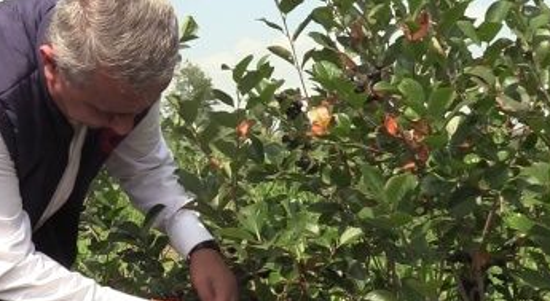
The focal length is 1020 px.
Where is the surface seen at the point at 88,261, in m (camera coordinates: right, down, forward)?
(-0.50, 0.30, 2.72)

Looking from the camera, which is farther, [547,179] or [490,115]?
[490,115]

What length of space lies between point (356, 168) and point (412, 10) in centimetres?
39

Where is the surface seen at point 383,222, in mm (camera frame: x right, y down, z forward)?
(189, 126, 1793)

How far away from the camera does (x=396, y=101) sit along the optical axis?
202 cm

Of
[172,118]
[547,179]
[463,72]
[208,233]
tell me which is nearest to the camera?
[547,179]

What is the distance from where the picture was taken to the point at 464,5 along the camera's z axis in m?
1.94

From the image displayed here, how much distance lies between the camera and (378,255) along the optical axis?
213cm

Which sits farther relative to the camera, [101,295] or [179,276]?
[179,276]

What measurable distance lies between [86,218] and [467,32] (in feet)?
4.30

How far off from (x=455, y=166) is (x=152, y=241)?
3.12 ft

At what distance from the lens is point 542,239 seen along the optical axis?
1.70m

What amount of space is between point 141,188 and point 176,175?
0.40 ft

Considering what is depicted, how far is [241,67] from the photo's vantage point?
2.22m

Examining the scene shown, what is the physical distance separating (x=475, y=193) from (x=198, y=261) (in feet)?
2.20

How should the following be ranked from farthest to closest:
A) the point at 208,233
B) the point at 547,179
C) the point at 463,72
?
the point at 208,233
the point at 463,72
the point at 547,179

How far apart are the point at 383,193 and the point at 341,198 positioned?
1.02ft

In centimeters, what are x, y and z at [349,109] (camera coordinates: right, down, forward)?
(15, -8, 209)

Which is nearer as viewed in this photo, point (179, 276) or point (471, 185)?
point (471, 185)

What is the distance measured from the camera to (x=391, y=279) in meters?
2.13

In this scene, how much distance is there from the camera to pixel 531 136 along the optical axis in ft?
6.52

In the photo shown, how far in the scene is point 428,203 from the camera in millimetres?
1968

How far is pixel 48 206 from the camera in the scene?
226 cm
